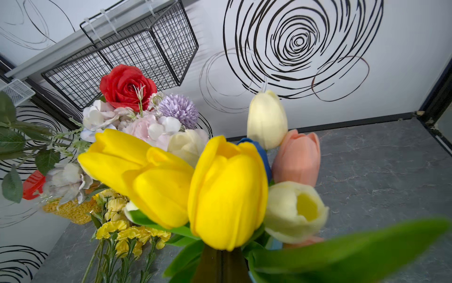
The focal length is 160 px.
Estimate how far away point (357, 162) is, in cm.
38.5
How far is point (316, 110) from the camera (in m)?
0.477
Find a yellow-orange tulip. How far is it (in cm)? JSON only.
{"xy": [115, 162], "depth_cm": 7.9}
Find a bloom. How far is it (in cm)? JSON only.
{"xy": [267, 118], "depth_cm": 12.0}
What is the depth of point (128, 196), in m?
0.077
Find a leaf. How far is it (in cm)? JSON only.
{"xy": [47, 157], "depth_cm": 26.4}
